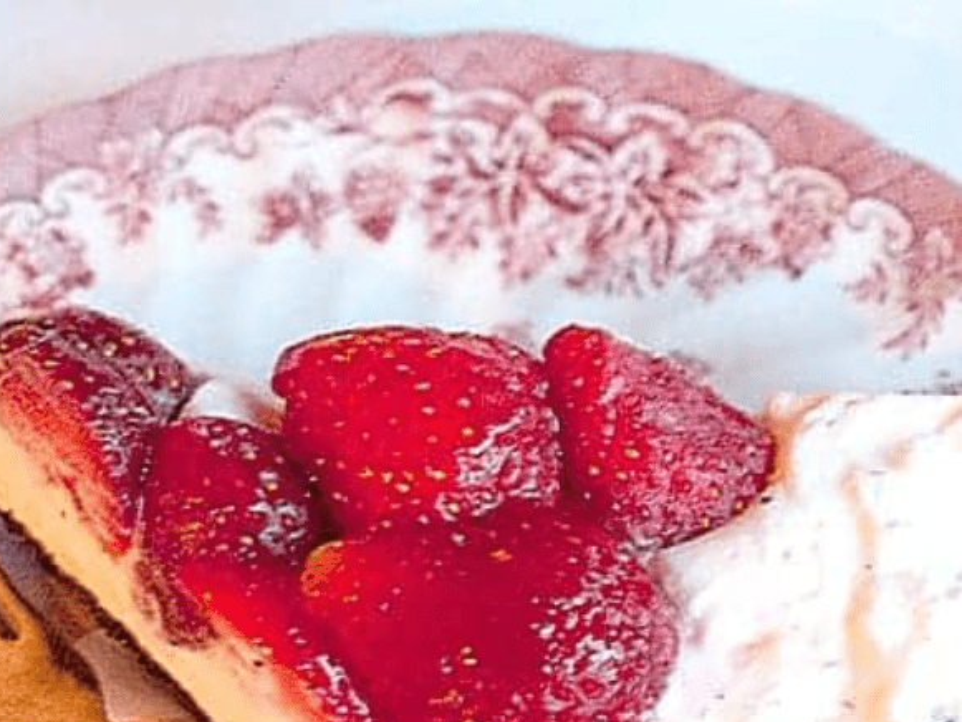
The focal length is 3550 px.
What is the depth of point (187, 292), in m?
0.55
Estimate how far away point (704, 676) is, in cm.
47.0
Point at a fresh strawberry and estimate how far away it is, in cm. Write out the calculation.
Location: (499, 644)
Opposite edges: (303, 578), (654, 697)
Apparent size = √((654 - 303)² + (697 - 578)²) = 371 px
Real size ≈ 4.8 cm
Distance = focal length × real size / apparent size = 3550 × 4.8 / 371 = 45.9 cm
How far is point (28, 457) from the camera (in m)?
0.52
